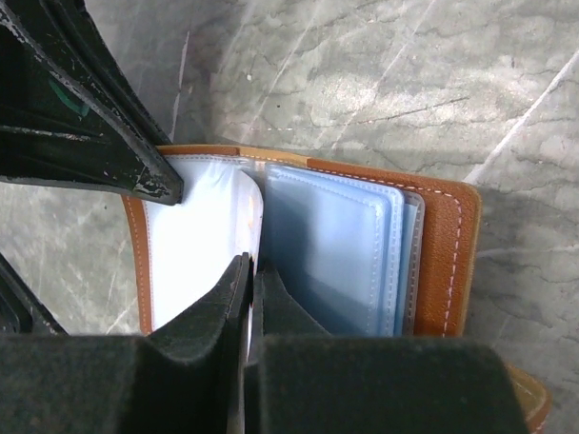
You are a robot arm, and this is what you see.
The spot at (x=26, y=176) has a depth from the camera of 16.1cm.
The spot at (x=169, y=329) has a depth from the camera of 8.1cm.
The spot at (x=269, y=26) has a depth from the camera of 15.4cm.
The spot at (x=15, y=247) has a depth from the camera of 34.9cm.
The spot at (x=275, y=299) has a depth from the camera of 10.1cm.
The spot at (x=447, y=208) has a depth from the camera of 10.2cm.
